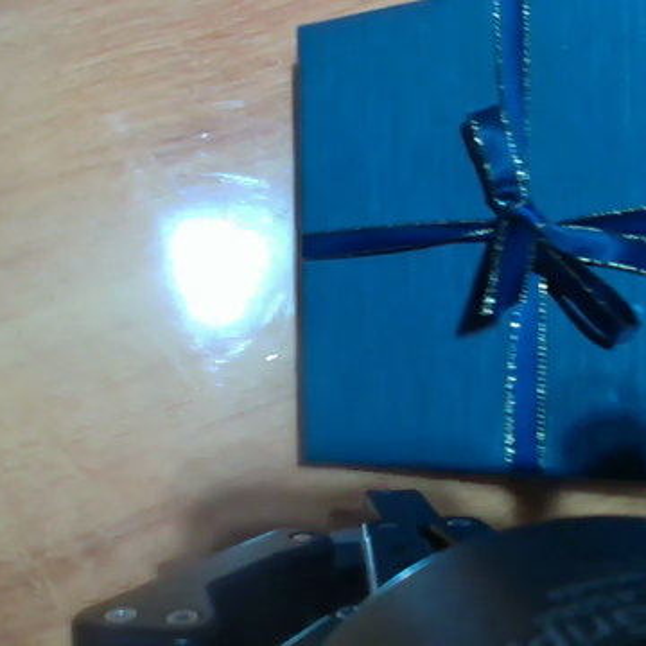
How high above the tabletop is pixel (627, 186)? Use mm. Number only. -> 78
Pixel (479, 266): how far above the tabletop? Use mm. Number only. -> 58
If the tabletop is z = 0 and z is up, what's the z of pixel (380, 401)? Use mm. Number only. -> 42
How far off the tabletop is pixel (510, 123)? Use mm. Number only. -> 64
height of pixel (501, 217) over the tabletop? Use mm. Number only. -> 66
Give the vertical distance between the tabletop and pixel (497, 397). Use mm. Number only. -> 59
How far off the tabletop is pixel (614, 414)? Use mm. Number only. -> 74
